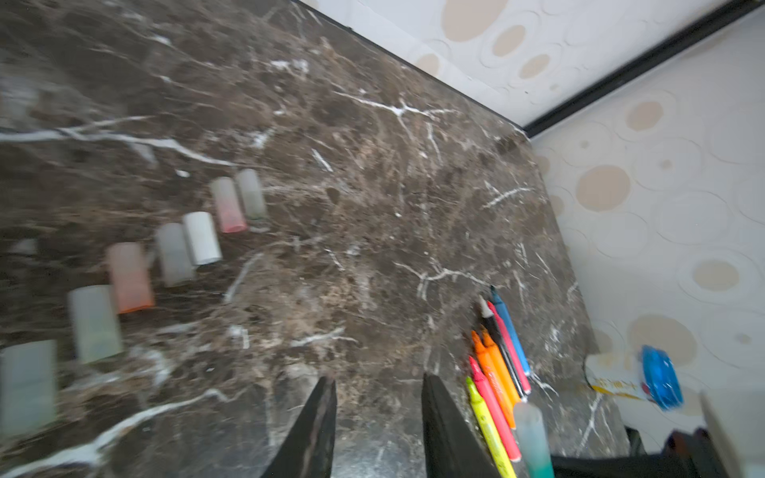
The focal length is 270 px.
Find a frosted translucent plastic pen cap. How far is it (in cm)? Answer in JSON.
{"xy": [197, 221], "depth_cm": 17.7}
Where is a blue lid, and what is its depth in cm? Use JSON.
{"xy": [662, 384], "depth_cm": 43.1}
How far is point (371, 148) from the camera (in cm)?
32.1
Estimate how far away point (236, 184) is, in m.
0.201
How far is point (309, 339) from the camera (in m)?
0.214
